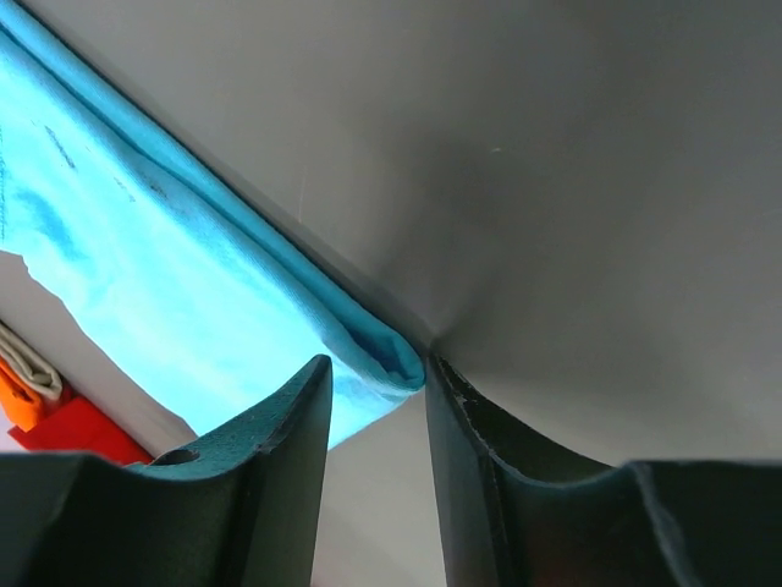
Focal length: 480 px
lateral gap to the cloth at (180, 281) = Left: 7.6 cm.
the cloth at (180, 281) camera range = 18.1 cm.
